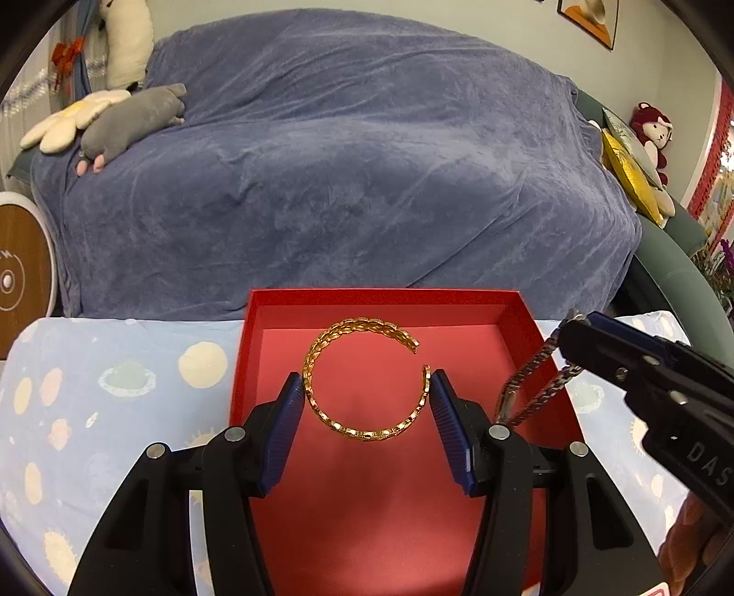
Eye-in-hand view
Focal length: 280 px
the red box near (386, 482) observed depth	173 mm.
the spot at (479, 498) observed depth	166 mm.
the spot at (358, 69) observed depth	708 mm.
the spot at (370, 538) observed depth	144 mm.
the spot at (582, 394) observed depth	227 mm.
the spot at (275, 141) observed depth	585 mm.
